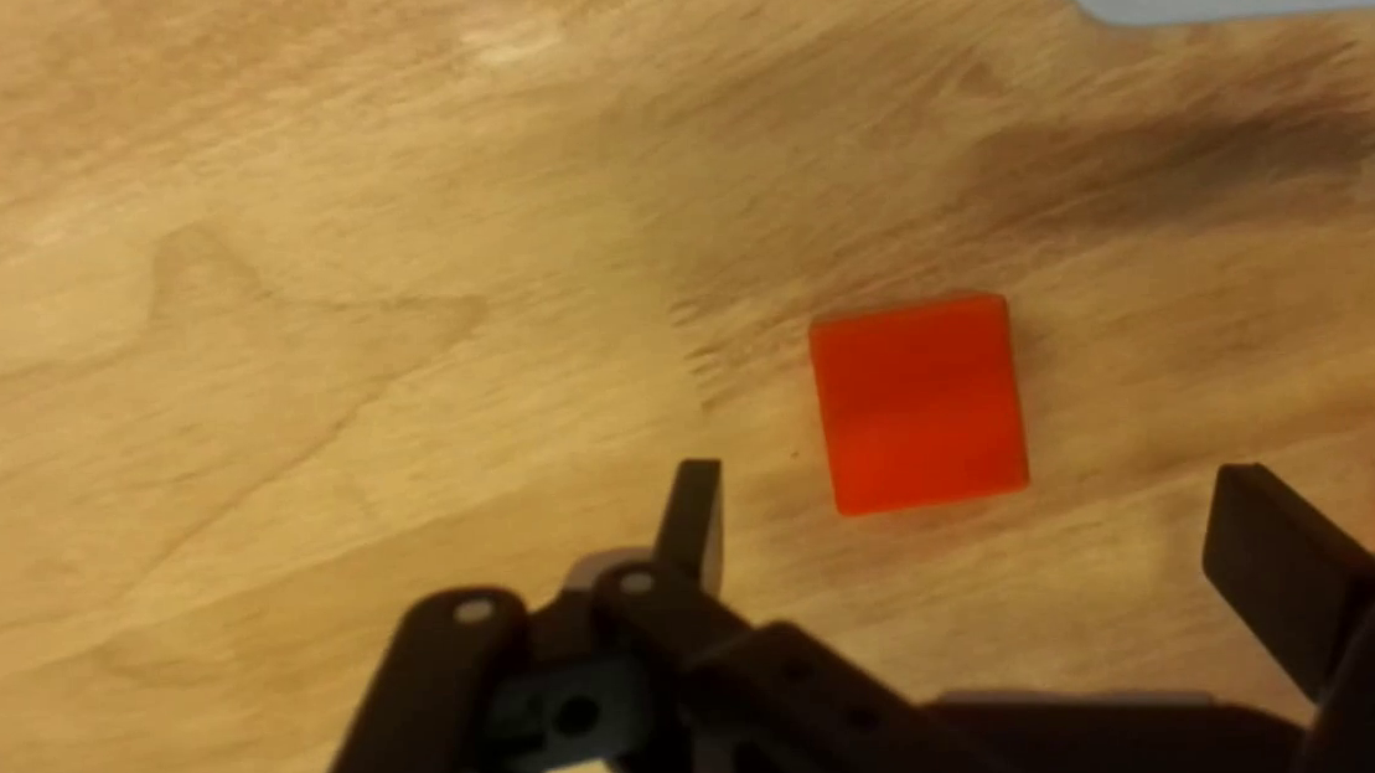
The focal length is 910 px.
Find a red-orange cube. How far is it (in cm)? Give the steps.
Pixel: (914, 366)
Edges: (905, 308), (937, 503)
Apparent size = sqrt((937 - 905)^2 + (503 - 308)^2) = 198 px
Real size: about 3.3 cm
Depth = focal length * real size / apparent size = 910 * 3.3 / 198 = 15.2 cm
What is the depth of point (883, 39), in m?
0.169
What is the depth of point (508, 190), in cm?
17.4
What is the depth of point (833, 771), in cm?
7.8
